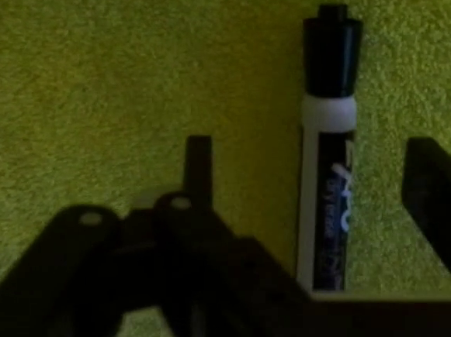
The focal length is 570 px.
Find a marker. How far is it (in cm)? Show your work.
Position in the image: (332, 32)
Edges: (302, 147), (353, 149)
Size in pixels = √((353 - 302)² + (149 - 147)²) = 51 px
Physical size ≈ 1.5 cm
Depth = focal length × physical size / size in pixels = 570 × 1.5 / 51 = 16.8 cm
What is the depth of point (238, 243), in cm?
10.1
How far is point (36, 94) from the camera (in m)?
0.213
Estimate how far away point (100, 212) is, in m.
0.117
